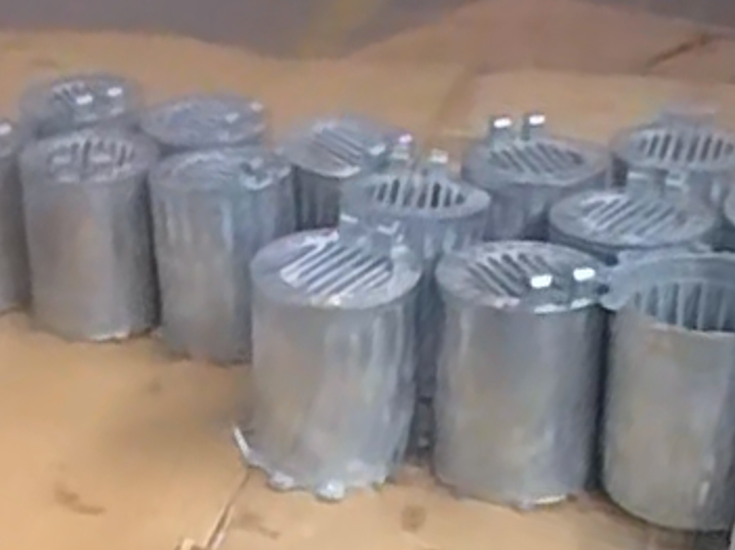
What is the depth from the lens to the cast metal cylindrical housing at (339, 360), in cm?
68.6
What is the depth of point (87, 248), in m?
0.81
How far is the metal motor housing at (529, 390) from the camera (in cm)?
67.3
